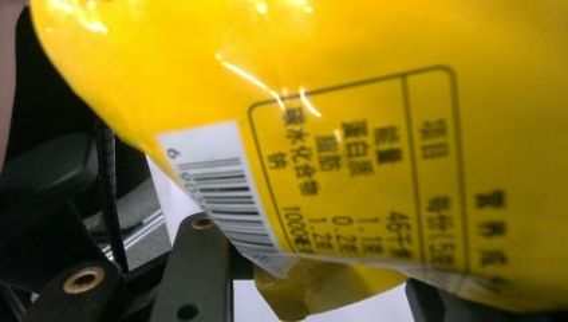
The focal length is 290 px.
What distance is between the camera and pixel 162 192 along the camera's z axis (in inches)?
11.48

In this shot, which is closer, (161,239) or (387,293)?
(387,293)

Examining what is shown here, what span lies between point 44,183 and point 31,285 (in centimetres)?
12.6

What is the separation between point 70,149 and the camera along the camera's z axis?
265 millimetres

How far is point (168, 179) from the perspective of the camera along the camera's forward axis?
30.2cm

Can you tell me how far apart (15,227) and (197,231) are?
23.3 centimetres

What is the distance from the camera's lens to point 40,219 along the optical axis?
240 millimetres

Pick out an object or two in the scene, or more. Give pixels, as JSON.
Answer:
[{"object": "bag", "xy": [335, 134]}]

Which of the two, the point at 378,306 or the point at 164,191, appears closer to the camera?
the point at 378,306

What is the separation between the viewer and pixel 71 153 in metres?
0.260

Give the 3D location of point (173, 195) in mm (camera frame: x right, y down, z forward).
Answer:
(-107, 34, 284)

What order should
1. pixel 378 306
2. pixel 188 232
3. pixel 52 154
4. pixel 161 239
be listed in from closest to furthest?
pixel 188 232 < pixel 378 306 < pixel 52 154 < pixel 161 239

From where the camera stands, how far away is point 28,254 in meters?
0.262

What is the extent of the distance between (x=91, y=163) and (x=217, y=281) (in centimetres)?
24.2

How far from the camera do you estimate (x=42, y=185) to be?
23.2 centimetres

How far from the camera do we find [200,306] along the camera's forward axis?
6.5cm

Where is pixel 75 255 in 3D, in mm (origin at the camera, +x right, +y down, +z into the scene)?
(-216, 99, 300)

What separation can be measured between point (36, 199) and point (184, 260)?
22.7 centimetres
